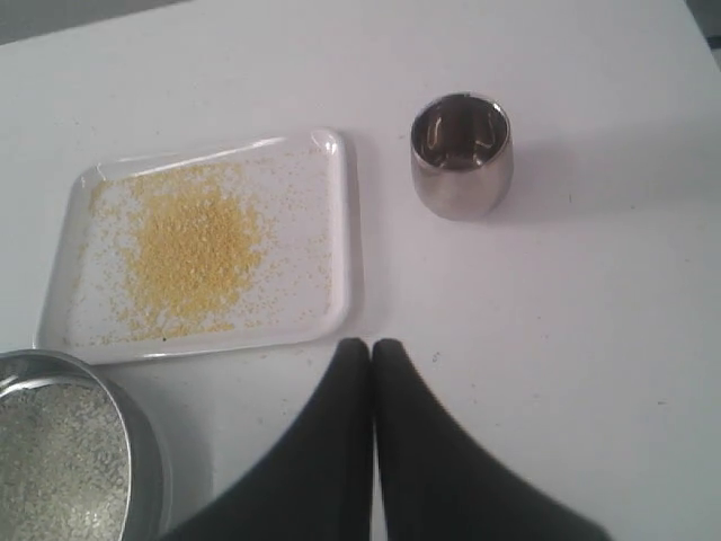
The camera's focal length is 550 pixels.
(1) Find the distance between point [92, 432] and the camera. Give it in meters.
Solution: It's roughly 0.420m from the lens.
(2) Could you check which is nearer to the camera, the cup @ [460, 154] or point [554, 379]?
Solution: Going with point [554, 379].
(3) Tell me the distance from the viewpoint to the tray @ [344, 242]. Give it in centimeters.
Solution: It's about 45.6cm away.
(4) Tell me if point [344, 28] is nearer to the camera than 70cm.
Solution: yes
